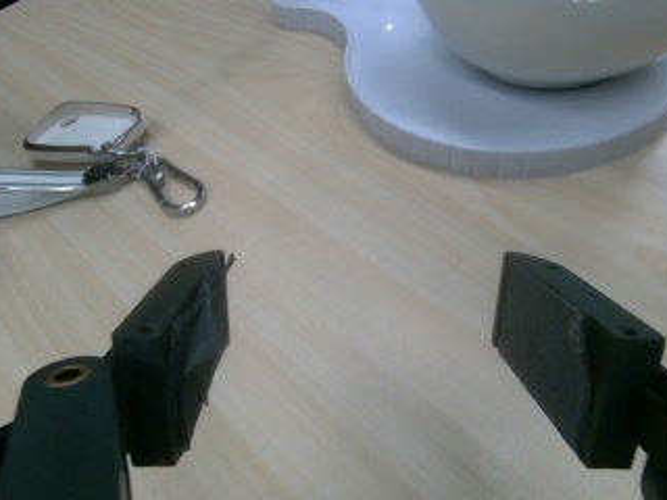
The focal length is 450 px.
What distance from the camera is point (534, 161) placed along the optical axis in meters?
0.194

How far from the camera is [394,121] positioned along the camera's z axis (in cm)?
21.3

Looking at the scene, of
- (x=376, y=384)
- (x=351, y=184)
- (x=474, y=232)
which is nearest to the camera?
(x=376, y=384)

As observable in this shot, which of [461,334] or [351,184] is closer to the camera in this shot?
[461,334]

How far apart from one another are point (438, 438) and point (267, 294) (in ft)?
0.274

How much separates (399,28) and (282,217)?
0.139 metres

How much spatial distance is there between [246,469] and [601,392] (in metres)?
0.115

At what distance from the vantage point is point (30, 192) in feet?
0.756

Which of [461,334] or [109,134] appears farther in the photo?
[109,134]

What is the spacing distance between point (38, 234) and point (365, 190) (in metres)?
0.167

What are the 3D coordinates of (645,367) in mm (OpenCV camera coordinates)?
(46, 18, 69)

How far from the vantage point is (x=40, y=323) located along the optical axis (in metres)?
0.193

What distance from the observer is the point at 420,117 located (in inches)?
8.37

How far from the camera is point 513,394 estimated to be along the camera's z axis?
149 mm

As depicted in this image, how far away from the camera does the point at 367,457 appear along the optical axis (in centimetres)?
14.4

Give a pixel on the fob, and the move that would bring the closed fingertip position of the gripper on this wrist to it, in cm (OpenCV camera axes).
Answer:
[82, 126], offset (-14.7, -7.7, 13.8)

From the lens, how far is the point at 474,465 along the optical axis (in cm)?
13.9

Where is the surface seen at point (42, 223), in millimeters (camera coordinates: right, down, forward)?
(-151, -14, 230)
